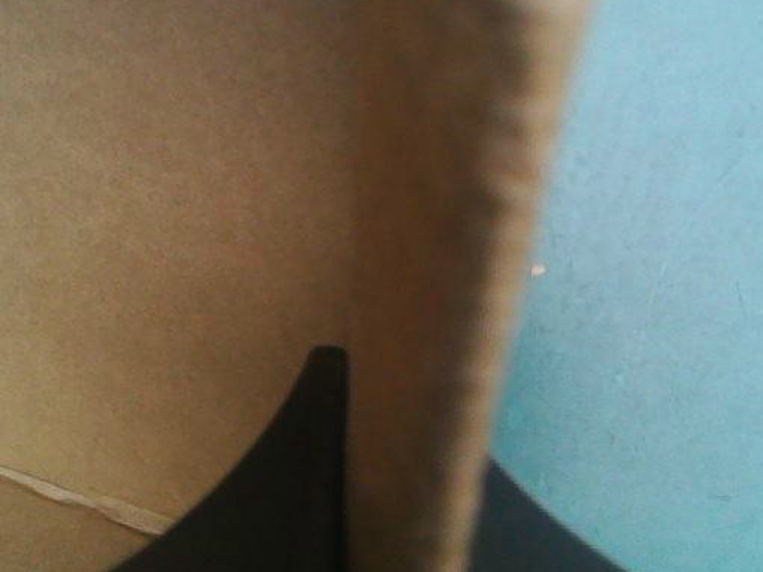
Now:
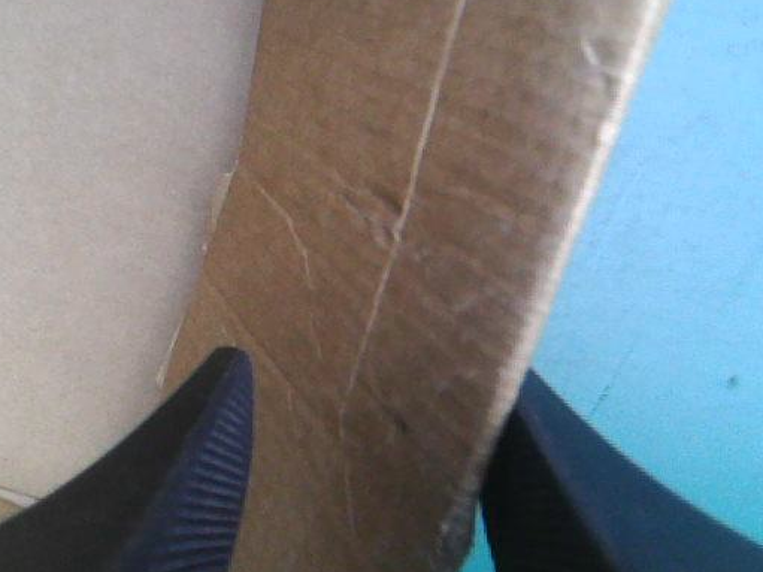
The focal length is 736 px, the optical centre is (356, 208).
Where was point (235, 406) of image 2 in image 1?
on the gripper
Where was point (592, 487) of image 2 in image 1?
on the gripper
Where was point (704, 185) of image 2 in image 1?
out of view
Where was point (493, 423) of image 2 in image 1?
moved
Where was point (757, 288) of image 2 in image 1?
out of view
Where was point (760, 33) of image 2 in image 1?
out of view
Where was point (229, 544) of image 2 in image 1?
on the gripper
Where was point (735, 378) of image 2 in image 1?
out of view
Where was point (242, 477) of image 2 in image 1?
on the gripper
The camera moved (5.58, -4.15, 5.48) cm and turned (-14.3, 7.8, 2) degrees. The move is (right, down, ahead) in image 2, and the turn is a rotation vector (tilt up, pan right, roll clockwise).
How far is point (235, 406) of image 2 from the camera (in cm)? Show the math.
Match in image 1: it moves with the camera, so can't triangulate
Depth ≈ 10.5 cm
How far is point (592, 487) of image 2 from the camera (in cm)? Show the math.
Match in image 1: it moves with the camera, so can't triangulate
Depth ≈ 8.0 cm
